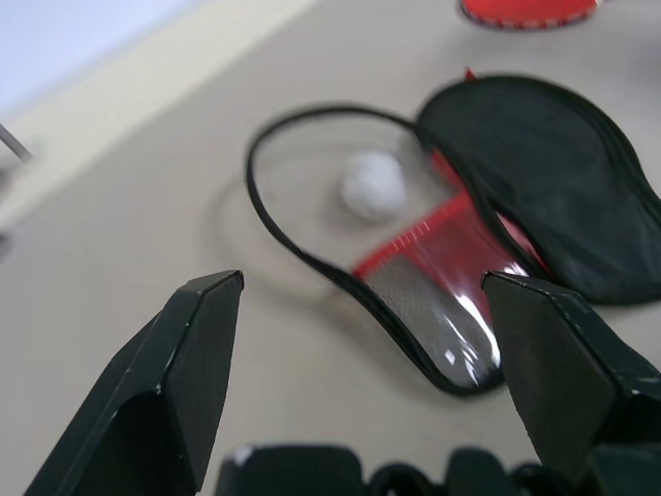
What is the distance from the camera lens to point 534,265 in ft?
0.888

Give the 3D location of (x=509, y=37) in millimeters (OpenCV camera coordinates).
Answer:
(185, -218, 420)

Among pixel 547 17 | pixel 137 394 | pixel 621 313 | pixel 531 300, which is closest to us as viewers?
pixel 137 394

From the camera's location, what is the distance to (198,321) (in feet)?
0.233

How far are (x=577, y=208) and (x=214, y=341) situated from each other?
11.34 inches

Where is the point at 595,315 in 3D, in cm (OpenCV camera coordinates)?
(4.7, 1.2, 7.2)

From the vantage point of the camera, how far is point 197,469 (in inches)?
2.70

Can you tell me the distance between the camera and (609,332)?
0.068 meters

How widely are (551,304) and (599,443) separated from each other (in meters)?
0.024

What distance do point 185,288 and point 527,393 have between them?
73 millimetres

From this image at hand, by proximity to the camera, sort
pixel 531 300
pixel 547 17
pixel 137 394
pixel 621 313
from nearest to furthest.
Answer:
pixel 137 394, pixel 531 300, pixel 621 313, pixel 547 17

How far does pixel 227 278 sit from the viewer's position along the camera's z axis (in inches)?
3.66

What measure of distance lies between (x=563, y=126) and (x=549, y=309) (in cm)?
32.0

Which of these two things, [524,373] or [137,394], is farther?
[524,373]

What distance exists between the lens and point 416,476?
0.060 metres

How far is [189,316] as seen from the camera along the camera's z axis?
0.231 ft

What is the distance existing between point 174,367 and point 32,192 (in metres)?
0.426

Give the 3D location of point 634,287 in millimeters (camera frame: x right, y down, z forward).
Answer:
(192, 24, 256)

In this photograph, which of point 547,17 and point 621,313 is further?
point 547,17

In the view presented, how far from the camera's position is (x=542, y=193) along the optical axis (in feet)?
0.979

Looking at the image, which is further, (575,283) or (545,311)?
(575,283)

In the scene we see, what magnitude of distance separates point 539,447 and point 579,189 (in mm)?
268

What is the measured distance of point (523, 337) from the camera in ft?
0.277
